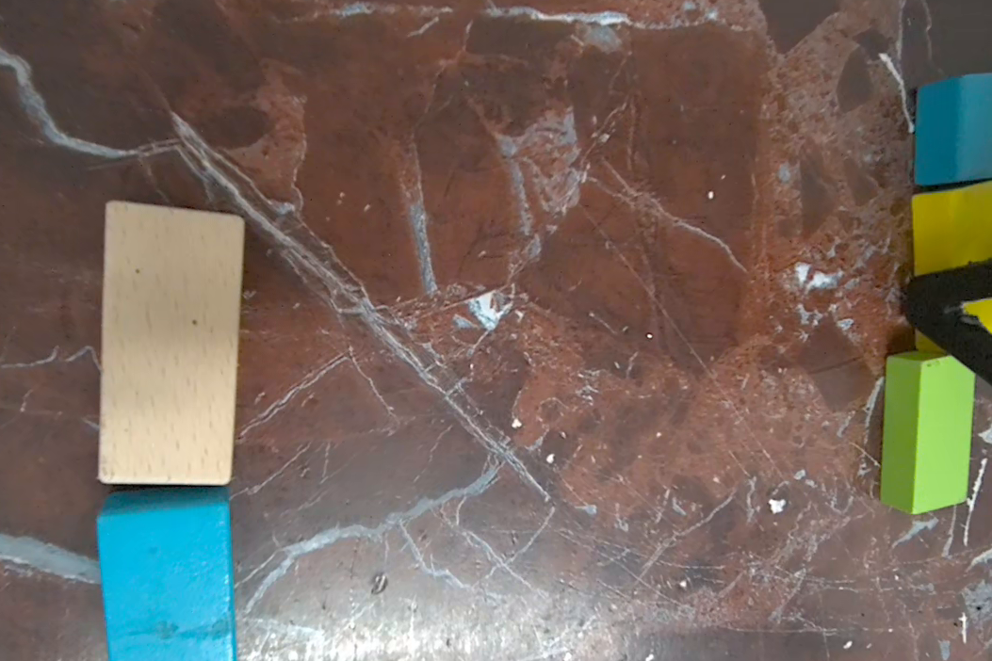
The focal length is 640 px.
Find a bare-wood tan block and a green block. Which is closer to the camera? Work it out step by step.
Bare-wood tan block: pixel (170, 251), depth ≈ 14.1 cm
Green block: pixel (930, 385), depth ≈ 20.9 cm
Comparison: 14.1 < 20.9
Answer: bare-wood tan block
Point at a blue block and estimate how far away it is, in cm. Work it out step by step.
Pixel: (163, 530)
Edges: (106, 626), (234, 617)
Span in pixels = sqrt((234 - 106)^2 + (626 - 617)^2) = 128 px
Actual span ≈ 2.9 cm
Distance from the camera = focal length * actual span / span in pixels = 640 * 2.9 / 128 = 14.5 cm
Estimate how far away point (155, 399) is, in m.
0.14
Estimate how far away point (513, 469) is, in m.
0.19
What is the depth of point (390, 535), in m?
0.18
